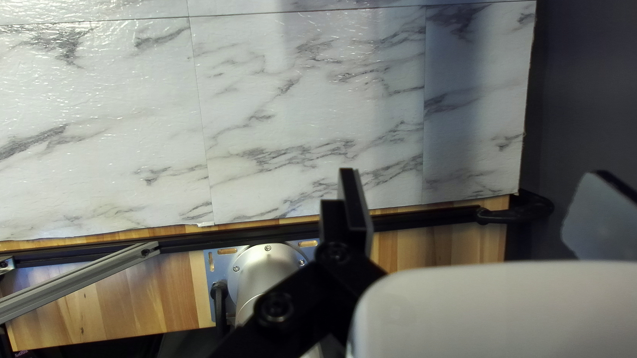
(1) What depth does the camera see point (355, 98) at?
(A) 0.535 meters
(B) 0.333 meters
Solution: A
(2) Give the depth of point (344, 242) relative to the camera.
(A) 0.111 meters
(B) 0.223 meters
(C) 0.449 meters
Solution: A
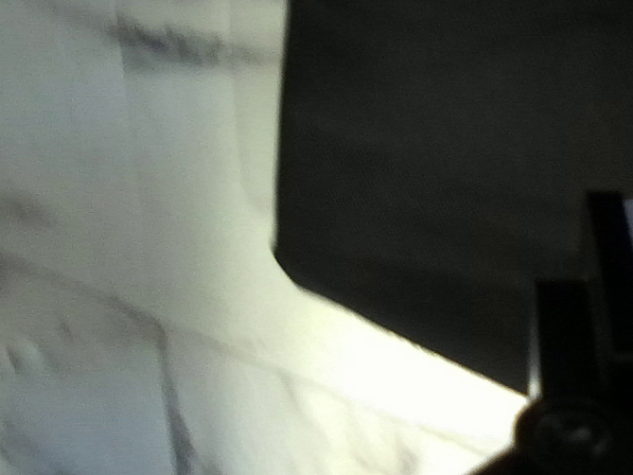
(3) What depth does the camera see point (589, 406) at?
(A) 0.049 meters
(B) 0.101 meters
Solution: B
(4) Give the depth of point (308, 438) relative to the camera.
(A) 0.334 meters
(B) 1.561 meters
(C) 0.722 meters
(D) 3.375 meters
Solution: A
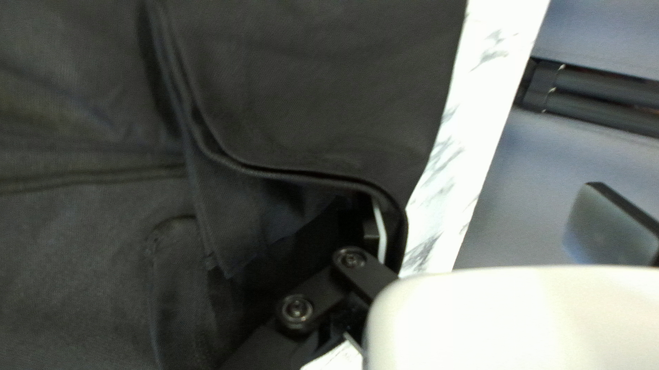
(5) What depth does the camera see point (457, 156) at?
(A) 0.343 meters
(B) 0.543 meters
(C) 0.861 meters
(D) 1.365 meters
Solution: A
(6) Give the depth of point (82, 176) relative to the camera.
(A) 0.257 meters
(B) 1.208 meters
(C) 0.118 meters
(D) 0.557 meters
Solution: C
